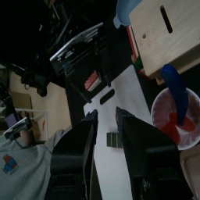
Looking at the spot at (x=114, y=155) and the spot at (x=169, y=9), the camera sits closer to the spot at (x=169, y=9).
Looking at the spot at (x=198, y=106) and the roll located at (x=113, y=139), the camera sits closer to the spot at (x=198, y=106).
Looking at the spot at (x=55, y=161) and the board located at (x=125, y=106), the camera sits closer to the spot at (x=55, y=161).
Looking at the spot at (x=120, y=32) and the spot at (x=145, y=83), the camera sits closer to the spot at (x=145, y=83).
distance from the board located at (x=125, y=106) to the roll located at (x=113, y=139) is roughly 100 mm
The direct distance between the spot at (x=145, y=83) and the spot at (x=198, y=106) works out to 173 mm.
